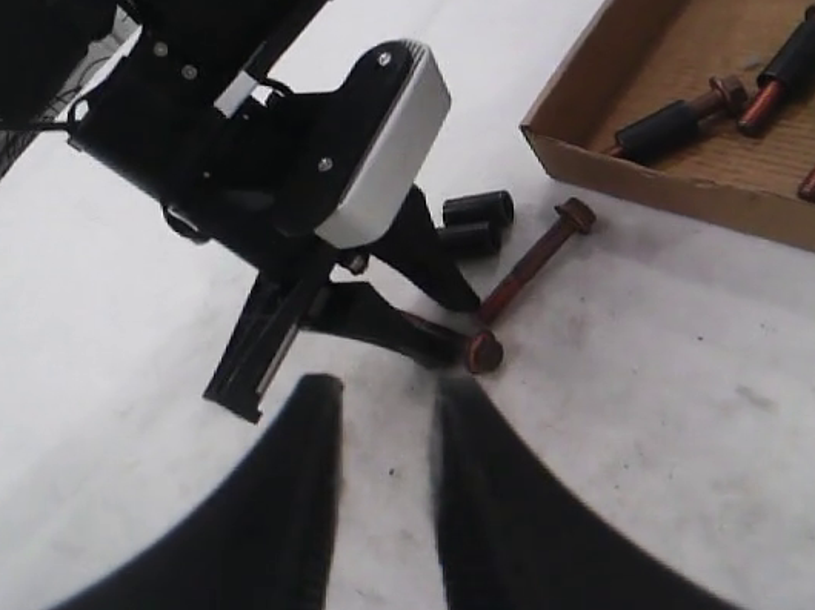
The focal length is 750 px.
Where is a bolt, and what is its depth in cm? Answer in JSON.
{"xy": [575, 220], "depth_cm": 35.1}
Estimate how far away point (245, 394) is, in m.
0.270
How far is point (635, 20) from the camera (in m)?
0.396
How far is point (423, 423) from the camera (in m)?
0.343
